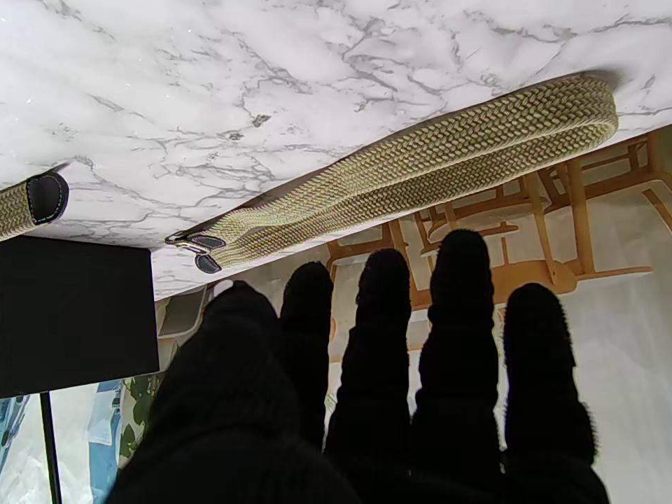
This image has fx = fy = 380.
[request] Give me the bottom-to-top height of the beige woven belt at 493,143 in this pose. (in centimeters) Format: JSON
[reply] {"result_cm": 3.1}
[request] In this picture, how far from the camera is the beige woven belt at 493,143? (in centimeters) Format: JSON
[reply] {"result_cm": 26.5}
